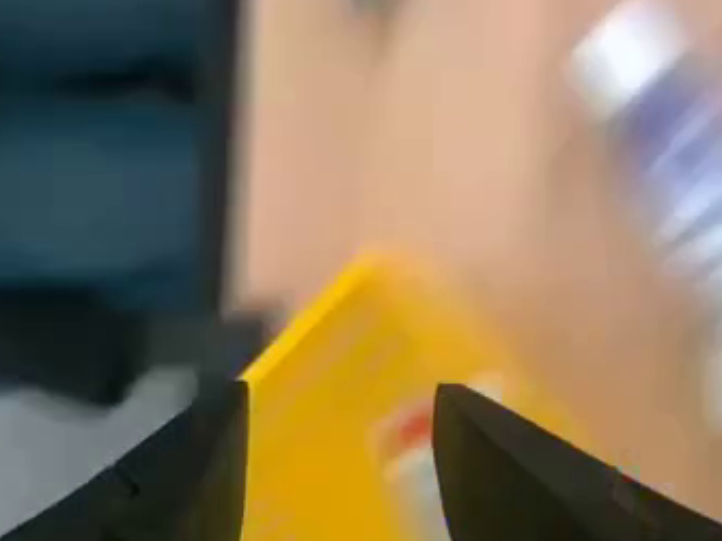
- Up/down to aim the jaws at the yellow tray near column 350, row 479 (camera frame): down
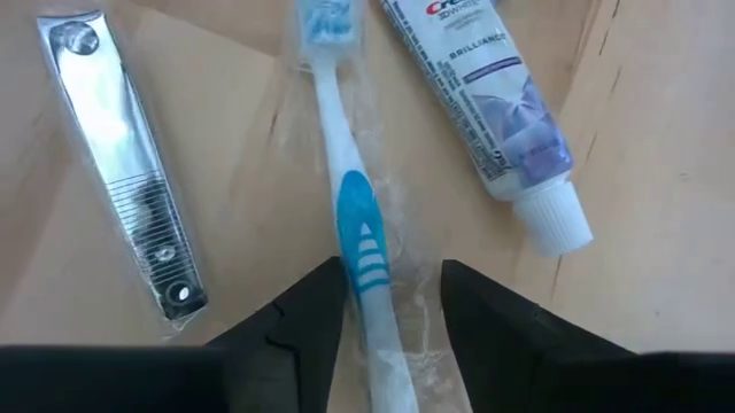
- Up/down to aim the jaws at the wrapped nail clipper (camera frame): up
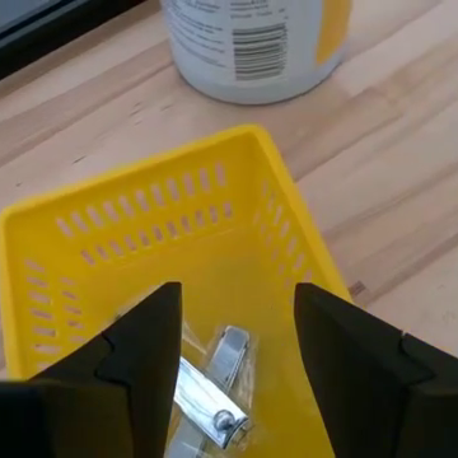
- Up/down to aim the jaws at the wrapped metal clipper near column 219, row 381 (camera frame): down
